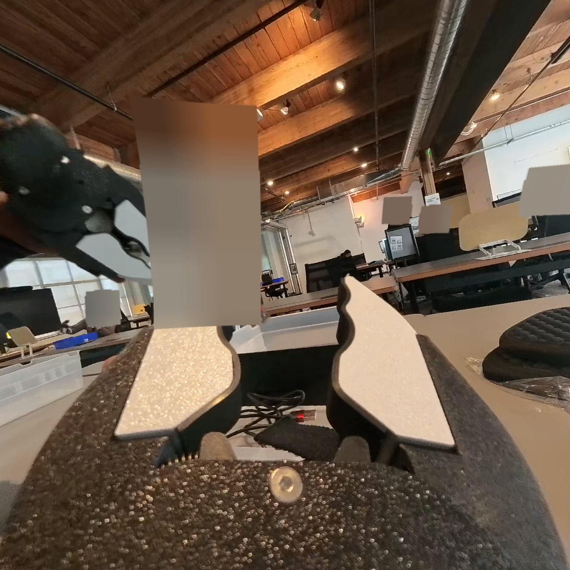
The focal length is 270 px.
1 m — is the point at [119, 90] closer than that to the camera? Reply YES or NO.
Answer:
NO
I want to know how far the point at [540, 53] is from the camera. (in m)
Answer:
4.19 m
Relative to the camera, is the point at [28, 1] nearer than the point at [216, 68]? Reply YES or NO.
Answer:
YES
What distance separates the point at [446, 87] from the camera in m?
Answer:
3.97 m
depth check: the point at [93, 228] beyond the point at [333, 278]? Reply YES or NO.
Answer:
NO
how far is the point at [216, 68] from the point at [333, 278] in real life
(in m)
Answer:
2.80 m
